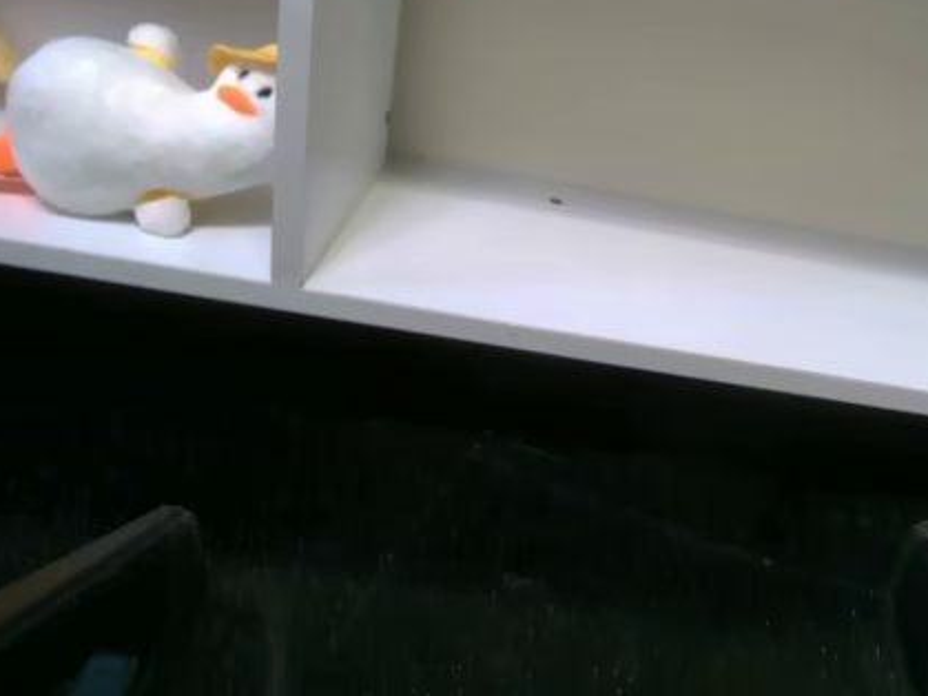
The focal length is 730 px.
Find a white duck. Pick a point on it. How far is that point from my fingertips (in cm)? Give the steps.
Where the fingertips would meet: pixel (552, 527), depth ~ 9.9 cm
White duck: pixel (131, 120), depth ~ 29.6 cm
Forward = object depth - fingertip depth = 29.6 - 9.9 = 19.7 cm
Right of the fingertips ~ -17.2 cm
Down from the fingertips ~ -10.6 cm
Total distance = sqrt(forward**2 + right**2 + down**2) = sqrt(19.7**2 + (-17.2)**2 + (-10.6)**2) = 28.2 cm
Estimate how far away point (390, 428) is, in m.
0.381
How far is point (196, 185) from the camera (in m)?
0.312
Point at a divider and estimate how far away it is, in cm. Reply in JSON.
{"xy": [331, 98], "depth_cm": 30.4}
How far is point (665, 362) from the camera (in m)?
0.321
